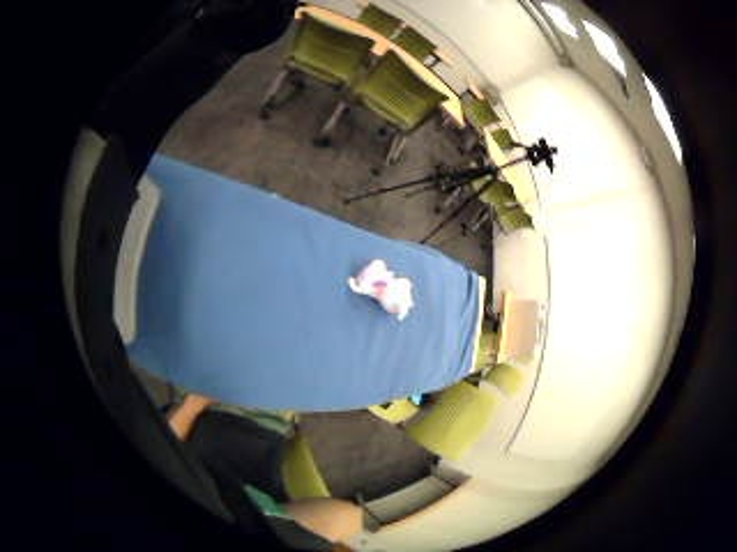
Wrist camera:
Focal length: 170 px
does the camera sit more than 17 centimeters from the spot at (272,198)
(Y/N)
Y
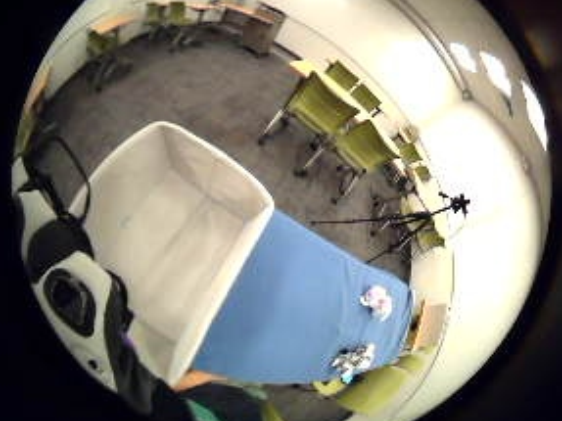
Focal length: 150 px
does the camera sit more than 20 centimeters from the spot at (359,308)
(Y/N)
Y
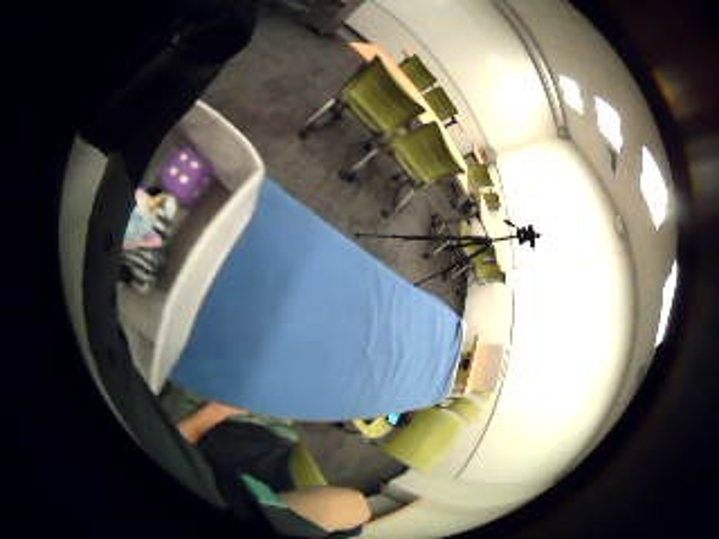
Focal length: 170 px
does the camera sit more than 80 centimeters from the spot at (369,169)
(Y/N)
Y
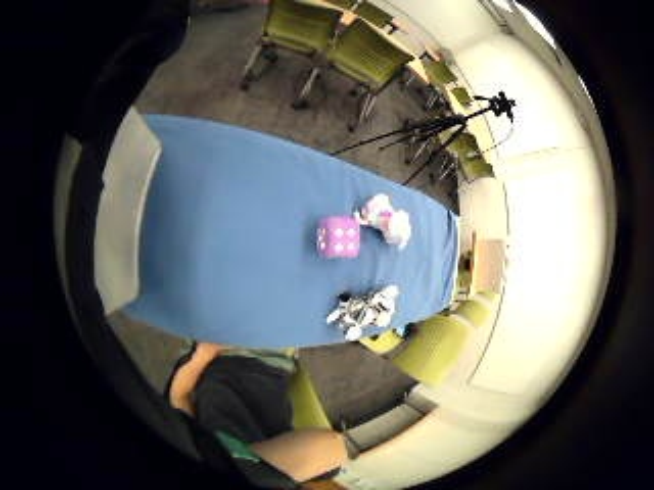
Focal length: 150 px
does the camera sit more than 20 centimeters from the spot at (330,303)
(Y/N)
Y
